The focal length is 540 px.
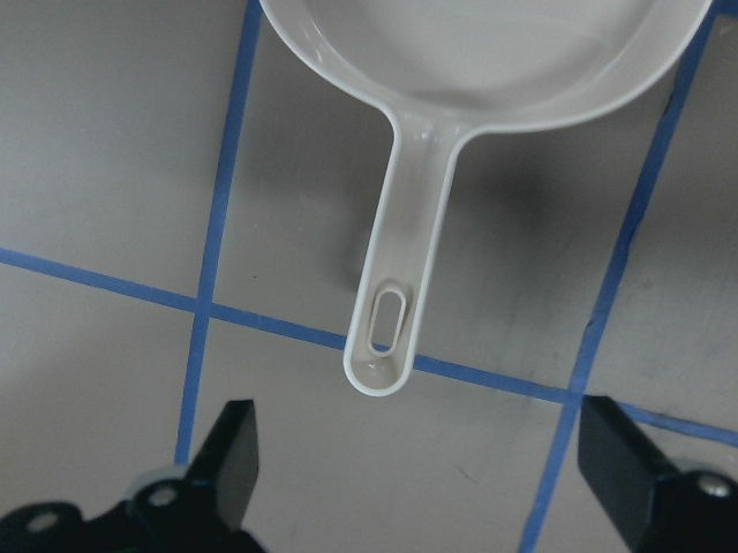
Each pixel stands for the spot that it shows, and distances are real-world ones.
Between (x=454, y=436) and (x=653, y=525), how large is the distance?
27.5 centimetres

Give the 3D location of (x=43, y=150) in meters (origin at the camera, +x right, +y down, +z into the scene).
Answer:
(-0.203, -0.076, 0.325)

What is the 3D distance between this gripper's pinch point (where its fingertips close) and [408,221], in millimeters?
121

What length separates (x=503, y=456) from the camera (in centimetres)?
34.6

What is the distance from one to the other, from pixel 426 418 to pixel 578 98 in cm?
20.9

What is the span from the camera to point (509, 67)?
29.0 centimetres

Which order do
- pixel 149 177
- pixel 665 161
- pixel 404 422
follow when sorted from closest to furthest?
1. pixel 665 161
2. pixel 149 177
3. pixel 404 422

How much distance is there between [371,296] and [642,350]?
0.18 metres

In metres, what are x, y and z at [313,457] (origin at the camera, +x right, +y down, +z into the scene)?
(-0.043, 0.121, 0.357)

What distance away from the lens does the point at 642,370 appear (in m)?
0.33

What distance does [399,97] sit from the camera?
29.4 cm

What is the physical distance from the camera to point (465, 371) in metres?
0.34

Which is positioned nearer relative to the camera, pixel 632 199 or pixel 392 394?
pixel 632 199

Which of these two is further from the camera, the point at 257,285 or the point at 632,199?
the point at 257,285

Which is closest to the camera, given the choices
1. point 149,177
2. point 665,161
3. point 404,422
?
point 665,161

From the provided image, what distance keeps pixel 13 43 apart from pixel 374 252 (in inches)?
10.04

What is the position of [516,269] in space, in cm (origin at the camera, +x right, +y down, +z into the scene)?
(8.1, -0.4, 31.8)

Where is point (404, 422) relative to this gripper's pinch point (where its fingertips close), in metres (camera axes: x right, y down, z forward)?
(0.005, 0.056, 0.187)

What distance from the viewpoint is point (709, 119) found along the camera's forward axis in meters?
0.29

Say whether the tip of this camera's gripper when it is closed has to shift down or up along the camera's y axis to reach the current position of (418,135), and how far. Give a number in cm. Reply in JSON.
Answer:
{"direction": "up", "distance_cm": 10.7}

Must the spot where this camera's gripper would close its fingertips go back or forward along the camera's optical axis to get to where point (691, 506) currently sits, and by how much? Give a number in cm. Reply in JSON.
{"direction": "back", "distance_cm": 6.8}

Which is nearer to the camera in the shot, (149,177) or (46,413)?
(149,177)

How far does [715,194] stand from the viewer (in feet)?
0.98

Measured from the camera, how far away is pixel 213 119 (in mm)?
313

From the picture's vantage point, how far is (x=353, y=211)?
318 mm

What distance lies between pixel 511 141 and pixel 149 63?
21.1 centimetres
